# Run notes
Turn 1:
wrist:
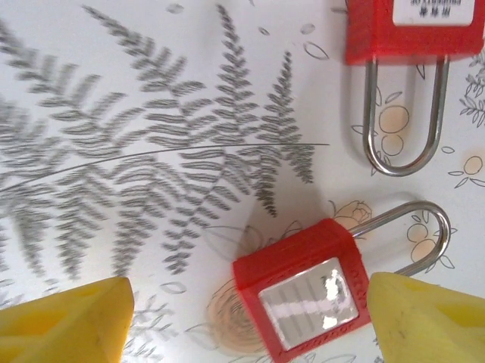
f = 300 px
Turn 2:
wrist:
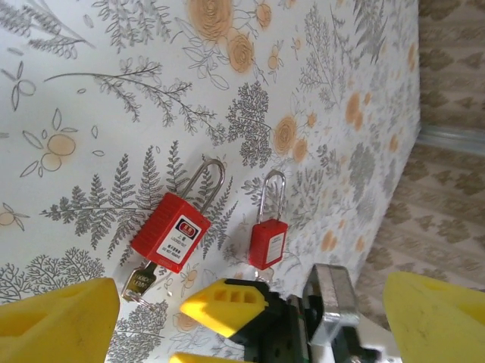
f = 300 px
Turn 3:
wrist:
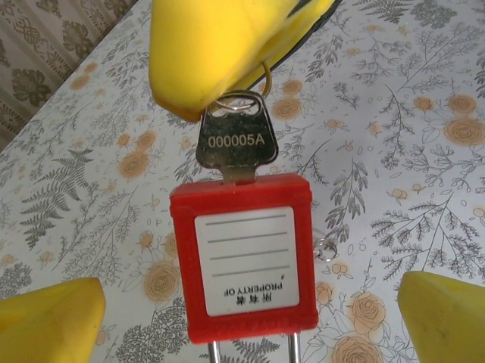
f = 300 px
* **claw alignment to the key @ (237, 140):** left by 0 centimetres; up by 5 centimetres
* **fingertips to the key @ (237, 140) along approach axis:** 1 centimetre
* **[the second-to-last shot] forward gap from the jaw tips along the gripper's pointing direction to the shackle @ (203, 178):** 14 centimetres
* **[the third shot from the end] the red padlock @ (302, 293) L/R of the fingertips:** right
